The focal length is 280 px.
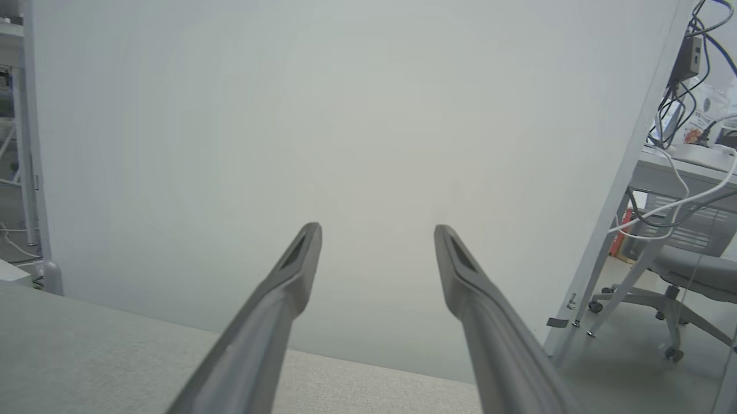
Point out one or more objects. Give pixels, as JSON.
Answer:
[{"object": "desk", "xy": [679, 167]}]

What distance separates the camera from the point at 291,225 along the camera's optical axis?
1.862ft

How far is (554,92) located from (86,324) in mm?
777

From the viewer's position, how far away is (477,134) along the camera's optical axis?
0.490m

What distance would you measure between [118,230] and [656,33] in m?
1.087

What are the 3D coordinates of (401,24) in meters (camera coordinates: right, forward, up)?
(0.057, 0.463, 0.302)

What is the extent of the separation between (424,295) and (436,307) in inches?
1.47

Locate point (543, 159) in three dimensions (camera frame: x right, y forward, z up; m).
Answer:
(0.306, 0.488, 0.081)

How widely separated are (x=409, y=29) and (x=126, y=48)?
0.533 m

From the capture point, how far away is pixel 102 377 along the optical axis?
292 mm

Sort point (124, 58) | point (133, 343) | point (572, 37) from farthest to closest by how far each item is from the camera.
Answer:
point (124, 58) > point (572, 37) > point (133, 343)

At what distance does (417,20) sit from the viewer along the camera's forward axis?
45.9 cm

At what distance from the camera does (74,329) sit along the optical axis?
0.347 metres

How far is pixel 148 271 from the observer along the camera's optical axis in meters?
0.634

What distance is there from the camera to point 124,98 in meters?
0.545

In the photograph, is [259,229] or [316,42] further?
[259,229]

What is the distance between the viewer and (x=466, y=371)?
0.604m

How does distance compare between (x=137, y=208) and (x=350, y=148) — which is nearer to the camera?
(x=350, y=148)
